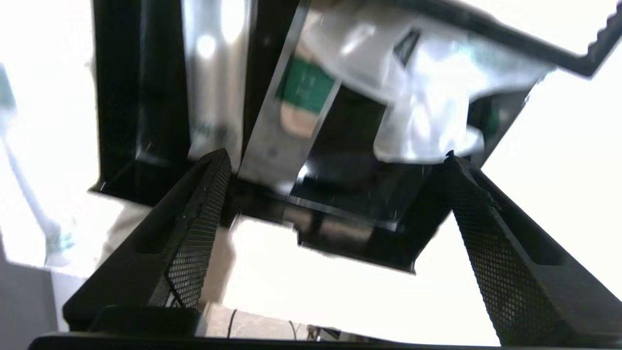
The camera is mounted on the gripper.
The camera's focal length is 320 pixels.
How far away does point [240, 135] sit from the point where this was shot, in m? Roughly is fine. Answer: 0.19 m or so.
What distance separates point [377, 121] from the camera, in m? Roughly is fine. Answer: 0.20 m.
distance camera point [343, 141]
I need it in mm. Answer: The camera is 204 mm from point [343, 141].
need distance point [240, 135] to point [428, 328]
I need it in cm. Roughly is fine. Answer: About 27 cm.
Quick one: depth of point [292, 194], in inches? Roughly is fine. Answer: Looks like 9 in.
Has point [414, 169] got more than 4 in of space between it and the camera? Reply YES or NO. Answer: YES.
